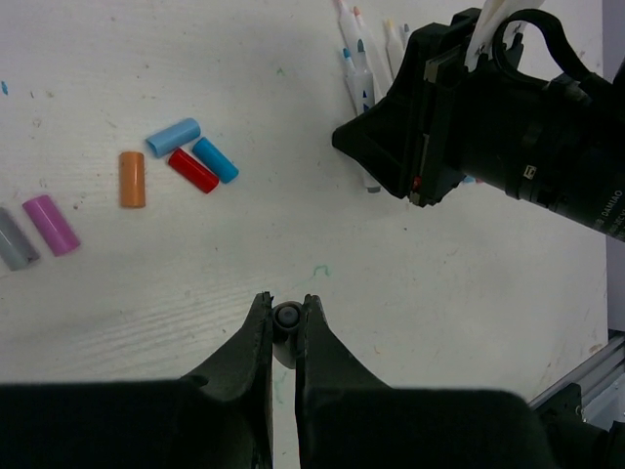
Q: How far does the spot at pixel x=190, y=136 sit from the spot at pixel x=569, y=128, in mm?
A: 200mm
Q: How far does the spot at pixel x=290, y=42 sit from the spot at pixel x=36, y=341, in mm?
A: 243mm
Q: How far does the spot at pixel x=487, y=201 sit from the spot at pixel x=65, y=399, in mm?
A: 441mm
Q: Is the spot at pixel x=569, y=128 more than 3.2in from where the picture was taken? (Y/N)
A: Y
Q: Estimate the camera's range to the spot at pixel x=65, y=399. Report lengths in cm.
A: 3.2cm
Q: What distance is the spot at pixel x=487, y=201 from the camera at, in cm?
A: 41.7cm
